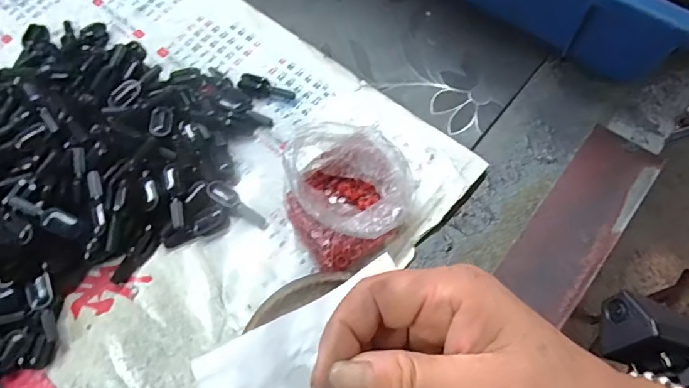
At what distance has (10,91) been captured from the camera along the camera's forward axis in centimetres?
33.9

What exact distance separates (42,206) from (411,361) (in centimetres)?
23.5

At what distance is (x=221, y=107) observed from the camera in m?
0.348

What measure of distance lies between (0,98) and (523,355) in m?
0.362

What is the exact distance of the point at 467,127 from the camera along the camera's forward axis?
0.340 meters

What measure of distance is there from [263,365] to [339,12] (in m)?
0.275

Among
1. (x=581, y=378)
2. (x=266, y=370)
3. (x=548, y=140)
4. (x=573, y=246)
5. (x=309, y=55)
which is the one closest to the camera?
(x=581, y=378)

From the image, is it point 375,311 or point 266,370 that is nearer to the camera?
point 375,311

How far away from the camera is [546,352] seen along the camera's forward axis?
0.608ft

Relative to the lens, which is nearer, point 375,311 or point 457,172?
point 375,311

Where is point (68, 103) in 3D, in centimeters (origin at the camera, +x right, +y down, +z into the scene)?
(-18.3, -6.0, 32.8)

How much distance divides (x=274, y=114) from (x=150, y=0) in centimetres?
15.9

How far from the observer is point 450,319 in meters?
0.194

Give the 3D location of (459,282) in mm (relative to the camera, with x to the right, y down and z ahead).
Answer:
(46, 35, 196)

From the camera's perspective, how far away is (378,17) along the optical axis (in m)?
0.393

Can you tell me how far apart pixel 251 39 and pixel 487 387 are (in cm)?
30.6

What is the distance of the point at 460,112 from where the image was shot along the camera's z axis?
0.345 metres

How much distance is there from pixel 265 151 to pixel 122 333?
5.76 inches

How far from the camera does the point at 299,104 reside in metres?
0.358

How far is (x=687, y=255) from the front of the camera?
94.9 centimetres

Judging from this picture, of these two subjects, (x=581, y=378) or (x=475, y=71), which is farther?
(x=475, y=71)

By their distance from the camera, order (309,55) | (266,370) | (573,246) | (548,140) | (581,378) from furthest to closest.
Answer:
1. (309,55)
2. (548,140)
3. (573,246)
4. (266,370)
5. (581,378)

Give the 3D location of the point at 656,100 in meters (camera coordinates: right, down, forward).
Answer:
(0.216, -0.065, 0.343)
